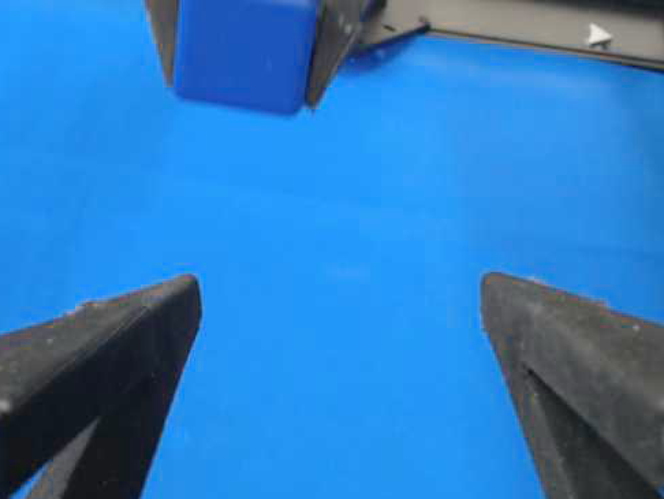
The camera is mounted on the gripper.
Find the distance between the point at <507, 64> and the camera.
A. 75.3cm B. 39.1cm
A.
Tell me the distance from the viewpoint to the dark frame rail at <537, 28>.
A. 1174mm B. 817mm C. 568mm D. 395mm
B.
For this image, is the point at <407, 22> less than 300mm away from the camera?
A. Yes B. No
B.
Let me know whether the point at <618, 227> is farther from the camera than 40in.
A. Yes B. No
B.
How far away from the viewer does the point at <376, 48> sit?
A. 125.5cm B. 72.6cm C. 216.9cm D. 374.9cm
B.
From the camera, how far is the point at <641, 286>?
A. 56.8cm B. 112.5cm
A.
